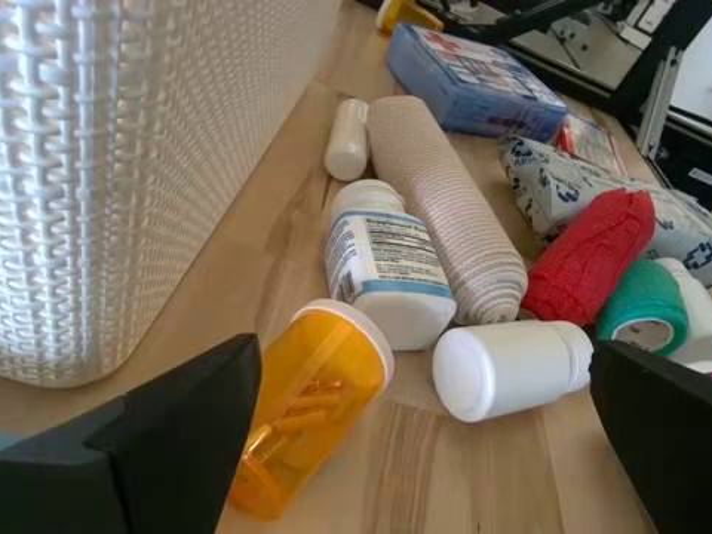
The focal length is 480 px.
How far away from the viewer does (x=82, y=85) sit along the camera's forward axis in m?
0.100

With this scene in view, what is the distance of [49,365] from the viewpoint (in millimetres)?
158

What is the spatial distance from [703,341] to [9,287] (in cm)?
33.4

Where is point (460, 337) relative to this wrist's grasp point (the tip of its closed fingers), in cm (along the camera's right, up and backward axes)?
(3.0, -1.1, -9.9)

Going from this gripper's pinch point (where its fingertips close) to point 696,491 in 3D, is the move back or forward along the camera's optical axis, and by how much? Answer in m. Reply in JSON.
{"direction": "back", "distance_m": 0.037}

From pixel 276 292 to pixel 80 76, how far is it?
0.142m

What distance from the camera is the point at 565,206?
30.6 cm

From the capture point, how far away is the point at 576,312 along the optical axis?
24.7cm

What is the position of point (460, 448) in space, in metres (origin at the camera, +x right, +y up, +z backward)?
(0.045, -0.078, -0.203)

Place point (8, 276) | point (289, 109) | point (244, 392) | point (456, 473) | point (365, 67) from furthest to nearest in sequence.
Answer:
point (365, 67), point (289, 109), point (456, 473), point (8, 276), point (244, 392)

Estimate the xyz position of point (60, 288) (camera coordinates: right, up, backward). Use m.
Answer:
(-0.081, -0.006, -0.135)

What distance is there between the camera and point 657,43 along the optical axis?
1.987 feet

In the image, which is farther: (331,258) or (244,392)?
(331,258)

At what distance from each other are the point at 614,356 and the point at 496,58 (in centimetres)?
48.5

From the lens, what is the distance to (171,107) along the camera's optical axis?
0.125 m

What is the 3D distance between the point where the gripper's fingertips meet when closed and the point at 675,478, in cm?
5.2

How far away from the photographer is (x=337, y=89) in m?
0.405

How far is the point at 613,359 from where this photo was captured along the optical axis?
0.093m

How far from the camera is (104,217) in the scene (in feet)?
0.411

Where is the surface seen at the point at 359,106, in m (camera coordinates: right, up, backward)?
(0.003, 0.116, -0.347)

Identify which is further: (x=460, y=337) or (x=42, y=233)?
(x=460, y=337)

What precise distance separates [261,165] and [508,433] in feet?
0.668

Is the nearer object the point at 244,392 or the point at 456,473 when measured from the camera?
the point at 244,392

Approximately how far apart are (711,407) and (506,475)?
15.0 centimetres

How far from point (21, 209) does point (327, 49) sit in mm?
396

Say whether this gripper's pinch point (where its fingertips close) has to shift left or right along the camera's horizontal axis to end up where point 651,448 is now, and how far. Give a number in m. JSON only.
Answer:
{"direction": "right", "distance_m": 0.037}

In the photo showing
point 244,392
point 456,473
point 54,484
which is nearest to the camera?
point 54,484
